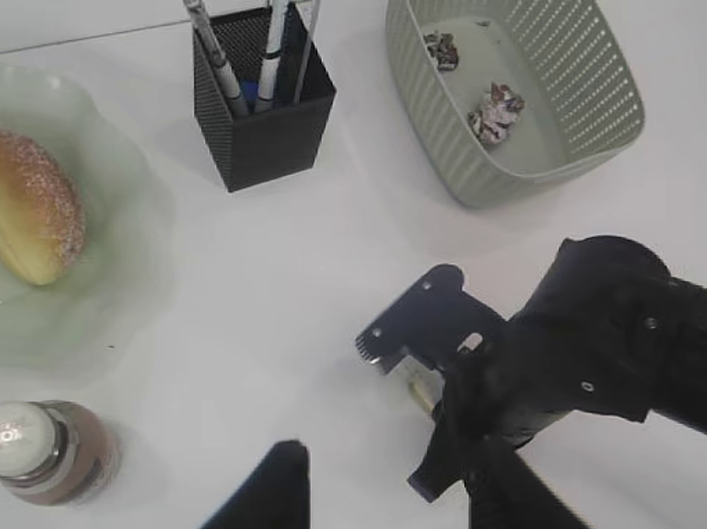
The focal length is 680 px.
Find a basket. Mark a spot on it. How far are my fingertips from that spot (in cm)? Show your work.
Where the fingertips would meet: pixel (394, 488), depth ≈ 12.0 cm
Basket: pixel (545, 154), depth ≈ 61.5 cm
Ahead = object depth - fingertip depth = 61.5 - 12.0 = 49.5 cm
Right of the fingertips ≈ 14.5 cm
Down from the fingertips ≈ -17.1 cm
Total distance = √(ahead² + right² + down²) = √(49.5² + 14.5² + (-17.1)²) = 54.3 cm
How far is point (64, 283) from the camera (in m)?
0.471
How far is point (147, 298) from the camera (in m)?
0.490
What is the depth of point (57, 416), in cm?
33.8
